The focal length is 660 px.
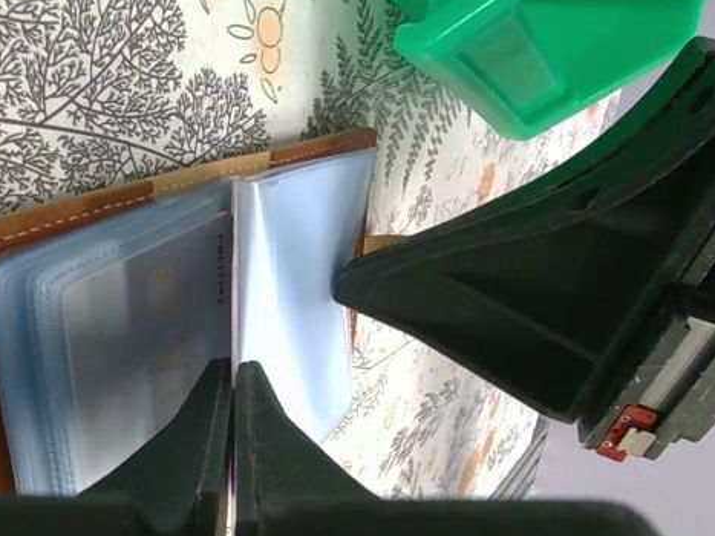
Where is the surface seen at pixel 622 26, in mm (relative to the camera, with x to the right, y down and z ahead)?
(94, -88, 261)

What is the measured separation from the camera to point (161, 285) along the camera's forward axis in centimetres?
13.7

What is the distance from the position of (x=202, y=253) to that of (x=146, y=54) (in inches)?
1.78

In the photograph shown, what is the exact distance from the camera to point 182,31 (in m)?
0.140

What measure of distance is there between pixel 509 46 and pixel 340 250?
0.078 metres

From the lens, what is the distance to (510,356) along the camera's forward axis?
0.676 feet

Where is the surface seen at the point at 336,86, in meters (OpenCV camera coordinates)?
(-0.007, -0.055, 0.202)

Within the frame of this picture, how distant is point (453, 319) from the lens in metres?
0.208

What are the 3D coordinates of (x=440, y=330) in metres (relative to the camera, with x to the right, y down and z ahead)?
(0.024, 0.019, 0.210)

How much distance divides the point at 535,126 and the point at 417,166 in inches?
1.79

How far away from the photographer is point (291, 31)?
0.576 feet

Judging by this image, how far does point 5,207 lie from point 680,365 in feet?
0.523

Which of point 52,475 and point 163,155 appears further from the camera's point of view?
point 163,155

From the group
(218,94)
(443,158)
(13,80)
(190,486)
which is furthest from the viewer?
(443,158)

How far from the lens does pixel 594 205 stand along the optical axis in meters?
0.174

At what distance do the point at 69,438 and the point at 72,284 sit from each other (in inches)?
1.26

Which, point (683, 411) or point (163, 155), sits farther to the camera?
point (683, 411)

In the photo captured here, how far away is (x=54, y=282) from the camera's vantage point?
106 millimetres

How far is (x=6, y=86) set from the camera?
10.6cm

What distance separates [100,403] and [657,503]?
74.8cm

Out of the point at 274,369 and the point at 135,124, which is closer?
the point at 135,124

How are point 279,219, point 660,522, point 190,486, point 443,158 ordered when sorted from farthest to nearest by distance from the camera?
point 660,522, point 443,158, point 279,219, point 190,486

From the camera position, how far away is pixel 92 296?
0.117 meters
